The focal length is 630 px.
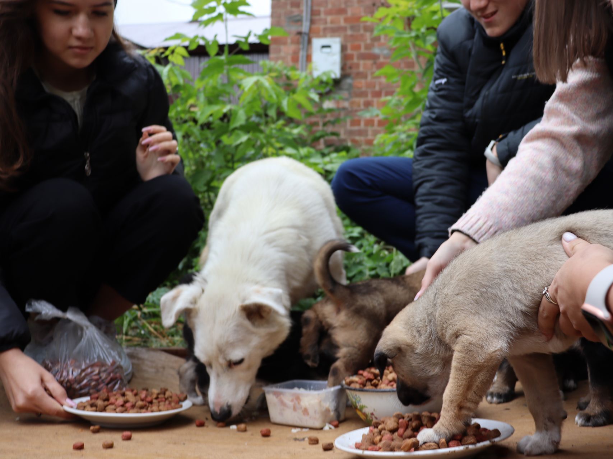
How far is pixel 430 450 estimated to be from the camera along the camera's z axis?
189 cm

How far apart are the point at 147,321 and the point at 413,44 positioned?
3.31 metres

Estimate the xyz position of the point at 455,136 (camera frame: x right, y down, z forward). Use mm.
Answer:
(862, -541, 3606)

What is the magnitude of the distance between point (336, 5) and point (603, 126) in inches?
319

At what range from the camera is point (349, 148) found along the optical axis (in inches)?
352

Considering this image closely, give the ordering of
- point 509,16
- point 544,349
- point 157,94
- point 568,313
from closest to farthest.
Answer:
point 568,313
point 544,349
point 509,16
point 157,94

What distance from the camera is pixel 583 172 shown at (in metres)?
2.56

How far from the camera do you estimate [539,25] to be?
2274 mm

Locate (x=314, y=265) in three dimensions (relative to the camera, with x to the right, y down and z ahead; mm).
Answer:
(44, 211, 3666)

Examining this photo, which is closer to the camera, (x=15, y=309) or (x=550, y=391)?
(x=550, y=391)

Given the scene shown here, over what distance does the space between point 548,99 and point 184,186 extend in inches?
79.6

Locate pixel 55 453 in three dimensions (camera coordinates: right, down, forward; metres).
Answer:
(-0.97, 0.86, 2.43)

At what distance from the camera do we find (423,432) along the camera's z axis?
2.01 m

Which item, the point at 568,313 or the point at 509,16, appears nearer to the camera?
the point at 568,313

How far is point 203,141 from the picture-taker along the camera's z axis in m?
6.04

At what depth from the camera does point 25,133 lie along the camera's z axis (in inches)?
124

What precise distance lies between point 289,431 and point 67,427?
1003 millimetres

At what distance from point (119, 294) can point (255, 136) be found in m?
2.50

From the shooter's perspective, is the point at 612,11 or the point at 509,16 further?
the point at 509,16

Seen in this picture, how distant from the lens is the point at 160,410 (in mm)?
2821

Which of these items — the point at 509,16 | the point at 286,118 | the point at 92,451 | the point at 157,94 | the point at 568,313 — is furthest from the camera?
the point at 286,118

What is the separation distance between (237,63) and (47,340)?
307cm

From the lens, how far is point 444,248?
2.50 meters
